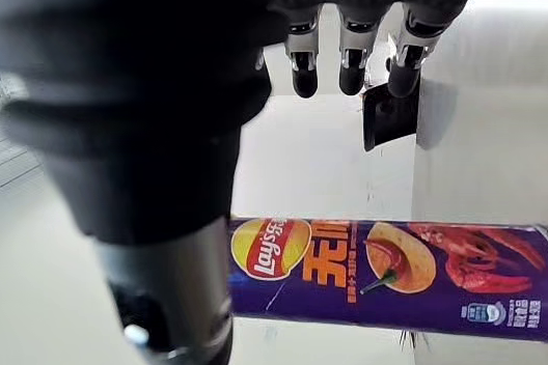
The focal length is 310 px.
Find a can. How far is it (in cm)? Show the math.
Pixel: (486, 280)
Opposite edges: (397, 328), (401, 221)
Size in pixels = √((401 − 397)² + (328 − 221)²) = 107 px
True size ≈ 5.2 cm
Distance from the camera = focal length × true size / size in pixels = 310 × 5.2 / 107 = 15.1 cm
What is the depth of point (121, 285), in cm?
6.4
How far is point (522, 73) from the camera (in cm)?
20.5
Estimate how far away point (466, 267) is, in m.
0.152
